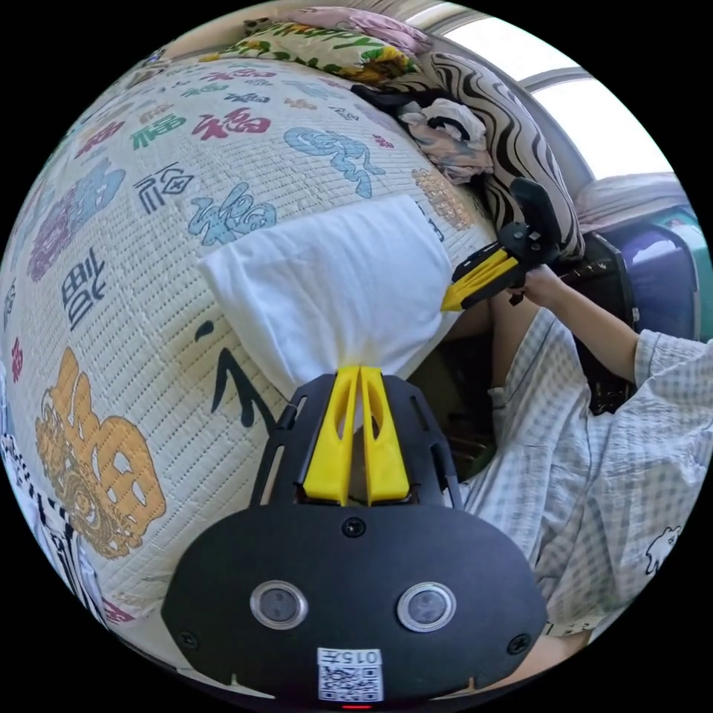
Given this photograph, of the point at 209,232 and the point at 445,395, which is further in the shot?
the point at 445,395

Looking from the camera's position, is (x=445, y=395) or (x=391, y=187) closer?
(x=391, y=187)

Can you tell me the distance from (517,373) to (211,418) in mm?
470

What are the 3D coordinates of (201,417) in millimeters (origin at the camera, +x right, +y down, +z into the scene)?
(-124, 42, 133)

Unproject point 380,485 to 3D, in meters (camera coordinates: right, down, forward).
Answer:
(0.007, 0.040, 0.062)

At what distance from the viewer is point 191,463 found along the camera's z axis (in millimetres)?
122

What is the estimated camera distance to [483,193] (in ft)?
1.553

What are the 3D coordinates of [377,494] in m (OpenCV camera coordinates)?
(0.006, 0.042, 0.059)

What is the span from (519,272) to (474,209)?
442 millimetres

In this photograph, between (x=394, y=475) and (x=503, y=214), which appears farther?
(x=503, y=214)

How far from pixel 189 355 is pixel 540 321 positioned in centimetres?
54.3

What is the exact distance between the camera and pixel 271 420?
0.524ft

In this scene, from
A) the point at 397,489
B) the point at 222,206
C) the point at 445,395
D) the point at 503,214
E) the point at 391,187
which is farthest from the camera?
the point at 445,395

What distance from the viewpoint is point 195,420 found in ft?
0.427

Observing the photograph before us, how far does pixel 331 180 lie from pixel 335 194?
0.096ft

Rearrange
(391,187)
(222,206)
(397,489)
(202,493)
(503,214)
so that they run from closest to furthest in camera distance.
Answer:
1. (397,489)
2. (202,493)
3. (222,206)
4. (391,187)
5. (503,214)

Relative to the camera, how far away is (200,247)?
0.138m

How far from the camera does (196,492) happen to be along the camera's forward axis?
11.9cm

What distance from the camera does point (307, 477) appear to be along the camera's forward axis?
0.064 m

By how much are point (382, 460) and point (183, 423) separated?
0.516 ft

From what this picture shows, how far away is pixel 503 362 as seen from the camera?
381 mm

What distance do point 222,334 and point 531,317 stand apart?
1.674 ft

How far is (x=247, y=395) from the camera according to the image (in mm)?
153
